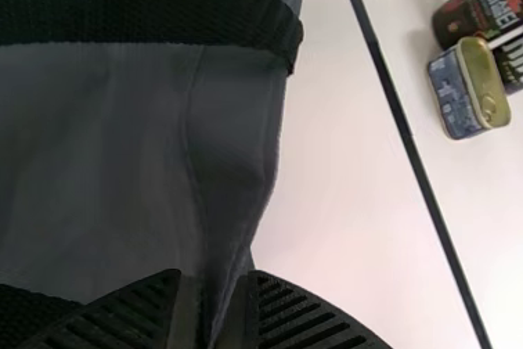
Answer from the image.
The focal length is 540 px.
- the tin seen at <465, 79> real width (cm): 6.8
- camera-to-tin seen at <465, 79> distance (cm): 55.2
